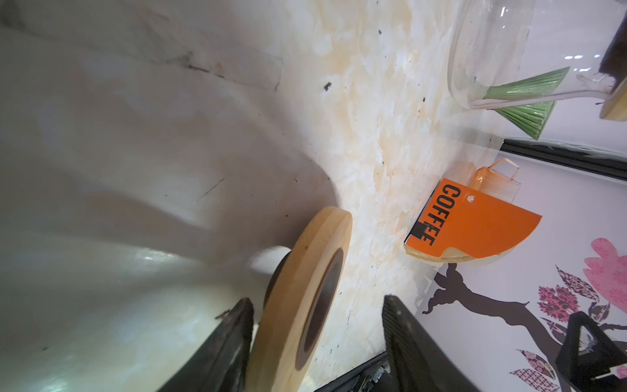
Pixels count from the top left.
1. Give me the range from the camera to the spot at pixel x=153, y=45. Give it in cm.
~6.2 centimeters
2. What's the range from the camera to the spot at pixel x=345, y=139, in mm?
~137 millimeters
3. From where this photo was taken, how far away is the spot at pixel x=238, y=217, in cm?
~10.1 centimeters
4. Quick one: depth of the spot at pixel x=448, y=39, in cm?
~18.7 centimeters
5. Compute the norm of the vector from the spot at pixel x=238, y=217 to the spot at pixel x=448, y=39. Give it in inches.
~8.5 inches
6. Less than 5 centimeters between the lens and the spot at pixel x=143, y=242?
No
